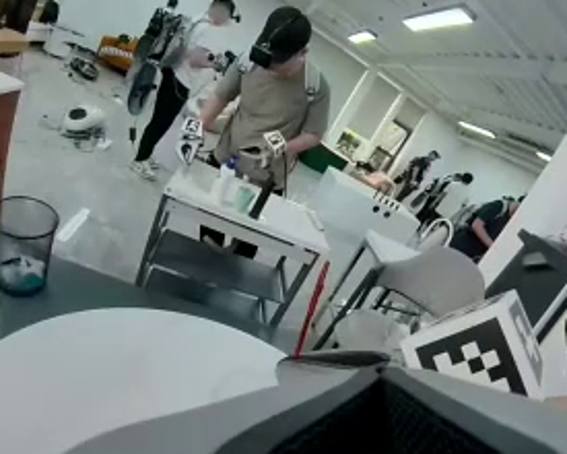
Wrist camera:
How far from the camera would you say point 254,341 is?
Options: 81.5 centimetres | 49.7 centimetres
49.7 centimetres

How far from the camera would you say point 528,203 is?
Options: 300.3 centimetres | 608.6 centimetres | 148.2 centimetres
148.2 centimetres

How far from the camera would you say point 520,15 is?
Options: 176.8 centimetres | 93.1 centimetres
176.8 centimetres

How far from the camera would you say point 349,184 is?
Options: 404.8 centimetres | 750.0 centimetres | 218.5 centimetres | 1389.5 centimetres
404.8 centimetres

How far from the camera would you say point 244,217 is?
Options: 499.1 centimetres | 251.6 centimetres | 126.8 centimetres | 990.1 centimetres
126.8 centimetres

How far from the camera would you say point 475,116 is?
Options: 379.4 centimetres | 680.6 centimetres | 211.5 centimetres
379.4 centimetres

